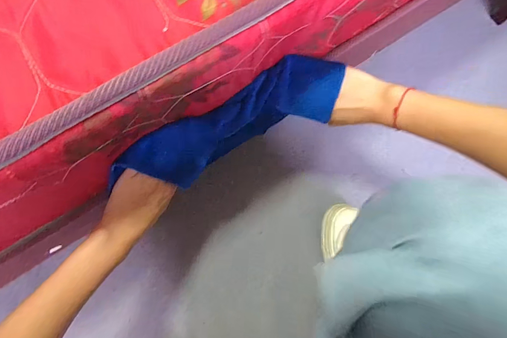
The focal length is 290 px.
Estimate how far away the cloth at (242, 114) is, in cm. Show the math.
Edges: (110, 182), (345, 71)
Physical size ≈ 35.1 cm
Apparent size = √((345 - 110)² + (182 - 71)²) = 260 px
Depth = focal length · physical size / apparent size = 290 · 35.1 / 260 = 39.1 cm
